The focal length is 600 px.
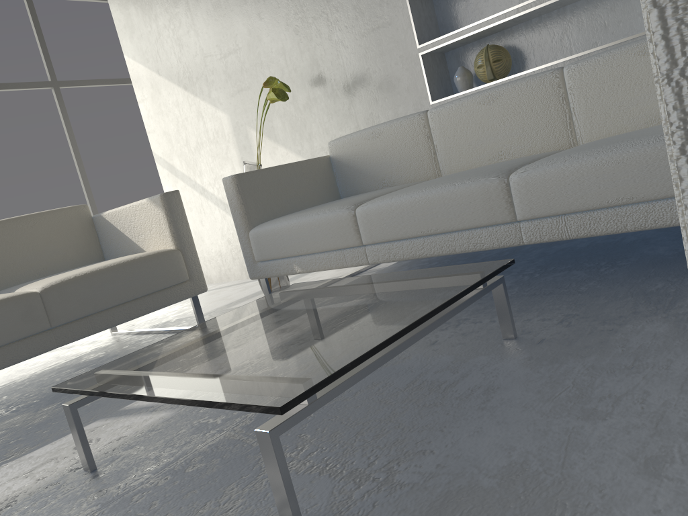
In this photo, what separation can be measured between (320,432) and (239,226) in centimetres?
142

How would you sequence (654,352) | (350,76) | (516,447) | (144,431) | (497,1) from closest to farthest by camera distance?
(516,447) → (654,352) → (144,431) → (497,1) → (350,76)

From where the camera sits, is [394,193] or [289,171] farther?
[289,171]

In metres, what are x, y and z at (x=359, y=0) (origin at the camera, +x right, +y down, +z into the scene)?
(0.07, -1.20, 2.77)

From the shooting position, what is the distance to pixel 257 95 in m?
3.34

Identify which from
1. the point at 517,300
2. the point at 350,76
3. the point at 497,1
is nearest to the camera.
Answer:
the point at 517,300

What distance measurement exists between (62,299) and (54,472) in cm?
86

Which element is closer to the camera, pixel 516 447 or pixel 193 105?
pixel 516 447

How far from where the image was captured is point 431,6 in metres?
2.76

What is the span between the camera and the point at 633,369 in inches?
42.5

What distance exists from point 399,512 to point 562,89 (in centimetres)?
172

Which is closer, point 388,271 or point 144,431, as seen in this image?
point 144,431

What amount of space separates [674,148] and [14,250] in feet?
8.76

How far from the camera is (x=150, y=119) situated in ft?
13.2

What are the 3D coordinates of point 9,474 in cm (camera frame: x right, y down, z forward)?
(-77, 50, 138)

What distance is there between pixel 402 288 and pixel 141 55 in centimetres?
325

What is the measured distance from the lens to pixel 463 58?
276cm

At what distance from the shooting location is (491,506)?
2.57 ft

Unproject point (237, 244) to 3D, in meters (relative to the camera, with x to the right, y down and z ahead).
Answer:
(-0.68, -0.08, 3.79)

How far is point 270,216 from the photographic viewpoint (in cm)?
251

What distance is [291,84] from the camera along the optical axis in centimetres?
317

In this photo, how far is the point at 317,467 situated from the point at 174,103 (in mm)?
3281

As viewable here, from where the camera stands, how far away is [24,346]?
1.95 meters
